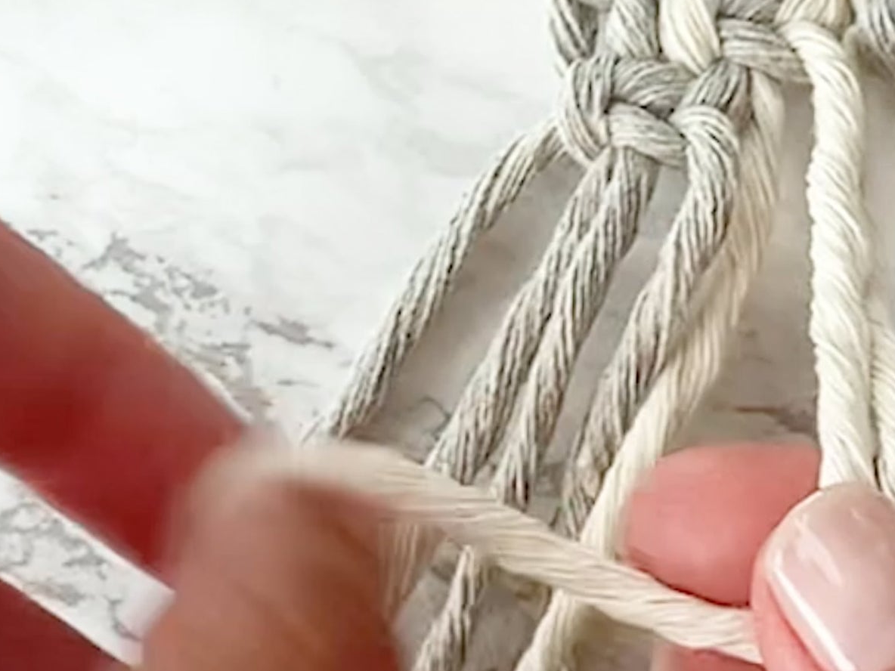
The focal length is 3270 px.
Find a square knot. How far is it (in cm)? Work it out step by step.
Pixel: (624, 109)
Endpoints: (563, 103), (673, 112)
Apparent size = √((673 − 563)² + (112 − 103)²) = 110 px
Real size ≈ 1.1 cm
Depth = focal length × real size ÷ apparent size = 3270 × 1.1 ÷ 110 = 32.7 cm
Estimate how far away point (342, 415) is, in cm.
31.7
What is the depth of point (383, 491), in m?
0.28
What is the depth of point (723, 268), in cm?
32.1
